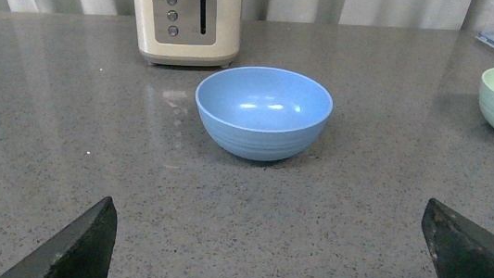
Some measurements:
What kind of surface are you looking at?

It is a smooth, speckled grey-brown countertop.

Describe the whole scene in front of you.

A light blue bowl sits near the middle of a speckled grey-brown countertop. Behind it is the lower part of a cream-coloured appliance with round buttons and a dark vertical slot, and a pale green rounded object is cut off at the right edge. The dark tips of my gripper show in the two lower corners.

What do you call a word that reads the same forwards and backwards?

A palindrome

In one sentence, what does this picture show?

It shows a light blue bowl on a speckled countertop, with part of a cream appliance behind it and my dark gripper tips at the lower corners.

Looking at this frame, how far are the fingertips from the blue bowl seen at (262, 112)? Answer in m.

About 0.325 metres straight-line.

